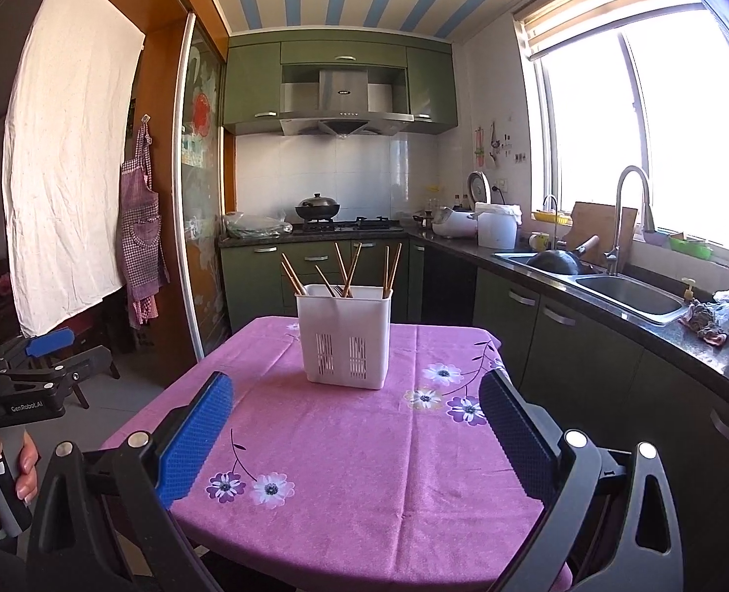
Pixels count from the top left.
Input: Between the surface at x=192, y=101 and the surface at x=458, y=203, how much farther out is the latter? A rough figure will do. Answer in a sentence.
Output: From the viewpoint, the surface at x=458, y=203 is farther than the surface at x=192, y=101 by approximately 87 centimetres.
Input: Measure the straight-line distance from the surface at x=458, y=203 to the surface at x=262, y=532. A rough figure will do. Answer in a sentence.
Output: Going straight from the surface at x=458, y=203 to the surface at x=262, y=532 covers 225 centimetres.
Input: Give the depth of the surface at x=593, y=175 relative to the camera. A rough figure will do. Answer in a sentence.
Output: From the viewpoint of this photo, the surface at x=593, y=175 is 115 centimetres away.
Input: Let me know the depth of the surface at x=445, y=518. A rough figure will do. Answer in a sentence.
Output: The estimated depth of the surface at x=445, y=518 from the camera is 25 centimetres.
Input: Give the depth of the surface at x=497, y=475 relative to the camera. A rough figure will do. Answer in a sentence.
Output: From the viewpoint of this photo, the surface at x=497, y=475 is 29 centimetres away.
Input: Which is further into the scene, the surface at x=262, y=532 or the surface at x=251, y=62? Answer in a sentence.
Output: Checking the surface at x=262, y=532 against the surface at x=251, y=62, the farther from the camera turns out to be the surface at x=251, y=62.
